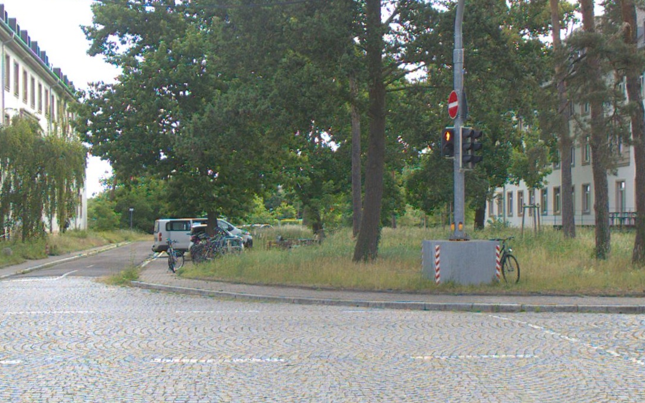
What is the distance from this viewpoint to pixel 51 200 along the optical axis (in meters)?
49.5

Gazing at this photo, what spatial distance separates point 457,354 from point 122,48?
34.1 meters

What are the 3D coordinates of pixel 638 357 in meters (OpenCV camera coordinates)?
(3.62, 1.72, 11.26)

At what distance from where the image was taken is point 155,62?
38.3 m

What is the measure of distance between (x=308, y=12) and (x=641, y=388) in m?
19.1

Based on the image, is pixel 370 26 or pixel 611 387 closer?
pixel 611 387

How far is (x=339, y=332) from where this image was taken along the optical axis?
1367 centimetres

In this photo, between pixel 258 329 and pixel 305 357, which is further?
pixel 258 329

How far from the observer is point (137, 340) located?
12.7m

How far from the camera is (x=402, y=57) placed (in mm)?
27647

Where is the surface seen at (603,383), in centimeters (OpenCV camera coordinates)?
(272, 168, 947)

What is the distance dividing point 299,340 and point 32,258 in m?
33.1

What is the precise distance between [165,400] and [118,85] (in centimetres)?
3750

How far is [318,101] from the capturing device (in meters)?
25.4

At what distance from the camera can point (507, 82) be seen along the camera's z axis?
29366 millimetres

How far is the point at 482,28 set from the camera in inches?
958

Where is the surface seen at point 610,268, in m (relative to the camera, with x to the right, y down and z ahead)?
(7.51, 1.69, 25.60)

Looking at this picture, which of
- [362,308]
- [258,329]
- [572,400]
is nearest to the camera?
[572,400]

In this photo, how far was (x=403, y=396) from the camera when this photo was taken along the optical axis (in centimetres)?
884

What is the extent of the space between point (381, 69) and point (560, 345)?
1506cm

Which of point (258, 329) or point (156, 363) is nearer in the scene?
point (156, 363)

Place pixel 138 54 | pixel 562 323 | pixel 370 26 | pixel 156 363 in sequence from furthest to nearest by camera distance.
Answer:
pixel 138 54 → pixel 370 26 → pixel 562 323 → pixel 156 363

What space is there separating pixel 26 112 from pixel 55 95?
14.2 meters
